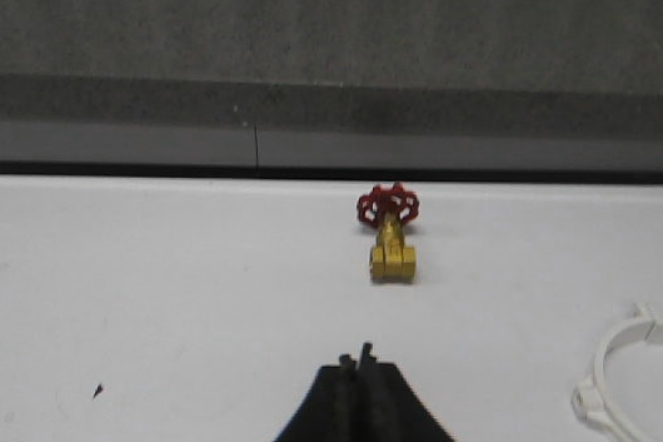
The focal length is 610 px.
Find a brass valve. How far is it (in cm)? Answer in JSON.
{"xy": [387, 209], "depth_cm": 50.0}
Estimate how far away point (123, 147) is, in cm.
55.0
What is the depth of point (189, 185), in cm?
56.0
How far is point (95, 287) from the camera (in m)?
0.461
